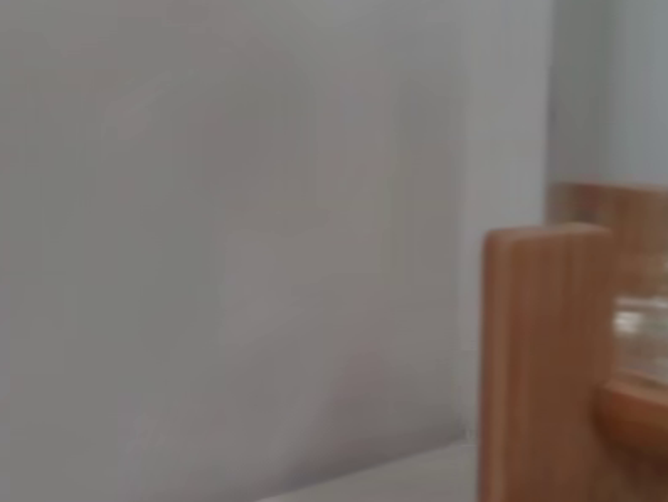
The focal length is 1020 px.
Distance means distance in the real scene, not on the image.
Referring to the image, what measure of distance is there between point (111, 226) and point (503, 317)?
0.18 m

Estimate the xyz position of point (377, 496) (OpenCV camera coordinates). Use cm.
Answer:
(1.9, 10.8, 44.9)

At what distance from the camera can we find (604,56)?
11.31 inches

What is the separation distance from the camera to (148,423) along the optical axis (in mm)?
414

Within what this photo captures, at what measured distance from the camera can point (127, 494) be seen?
413 mm

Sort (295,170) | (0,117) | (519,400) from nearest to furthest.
(519,400), (0,117), (295,170)

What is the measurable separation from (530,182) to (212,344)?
20.5cm

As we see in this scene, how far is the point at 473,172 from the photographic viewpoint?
512 mm

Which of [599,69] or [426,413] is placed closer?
[599,69]

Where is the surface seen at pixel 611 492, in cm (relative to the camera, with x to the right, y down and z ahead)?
(7.5, 6.5, 27.7)

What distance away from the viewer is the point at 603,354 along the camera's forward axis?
271 mm

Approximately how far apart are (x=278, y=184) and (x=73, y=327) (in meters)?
0.11

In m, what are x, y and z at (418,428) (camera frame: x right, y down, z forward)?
(0.042, 0.090, 0.515)

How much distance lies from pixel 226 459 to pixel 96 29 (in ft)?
0.62

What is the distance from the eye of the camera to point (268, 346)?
1.466 feet

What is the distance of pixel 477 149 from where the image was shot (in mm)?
510

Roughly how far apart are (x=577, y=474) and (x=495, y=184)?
0.27 metres

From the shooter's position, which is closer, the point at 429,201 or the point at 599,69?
the point at 599,69

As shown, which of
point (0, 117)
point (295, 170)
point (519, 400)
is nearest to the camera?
point (519, 400)

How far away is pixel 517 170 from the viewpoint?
532 mm

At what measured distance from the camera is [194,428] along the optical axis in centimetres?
42.9

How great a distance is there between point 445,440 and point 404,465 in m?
0.05

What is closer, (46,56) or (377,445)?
(46,56)
